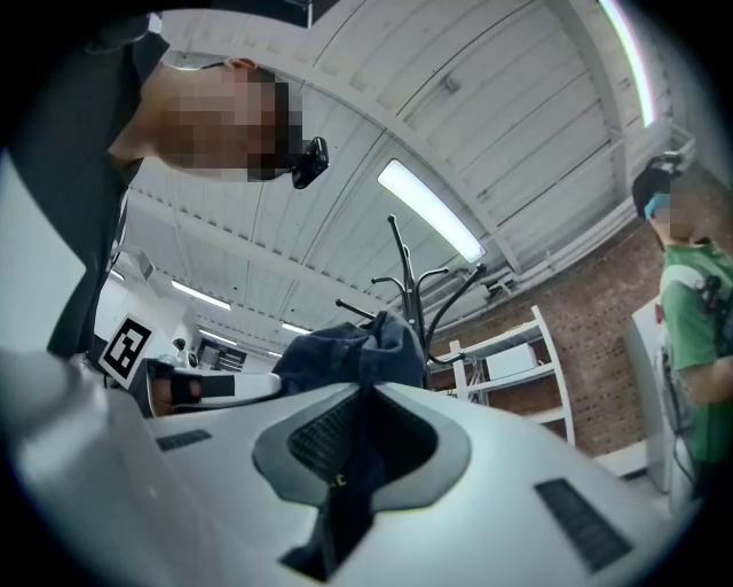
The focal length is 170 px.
Prompt: Which one is closer up, the spot at (206, 299) or the spot at (227, 299)?
Response: The spot at (206, 299)

Prompt: what is distance between the spot at (309, 253) and the spot at (206, 299)
Response: 6.8 ft

Prompt: depth from camera for the spot at (517, 323)
Response: 6.1 ft

Prompt: What's the distance from my viewpoint to the spot at (309, 253)?
Response: 6.9 ft

Prompt: How far does the spot at (361, 256) lie from the point of view of this shot?
Response: 6.9 ft

